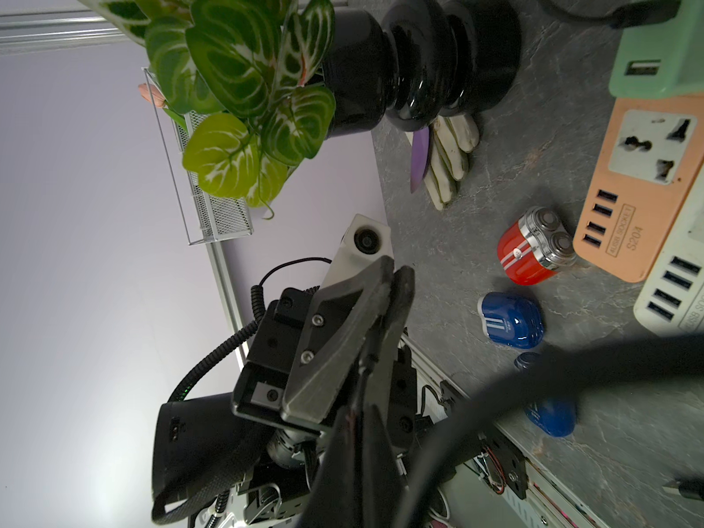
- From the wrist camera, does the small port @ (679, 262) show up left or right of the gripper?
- Right.
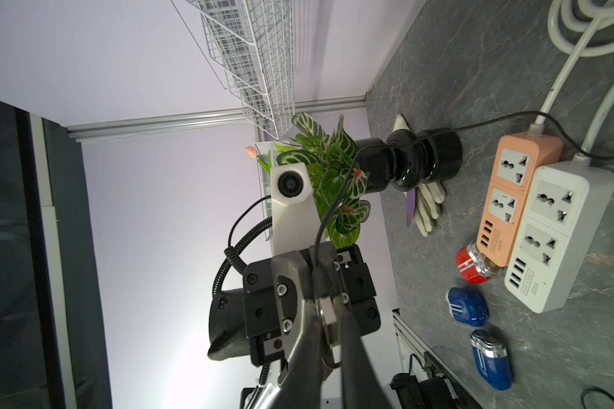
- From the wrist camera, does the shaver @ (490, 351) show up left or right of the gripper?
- Right.
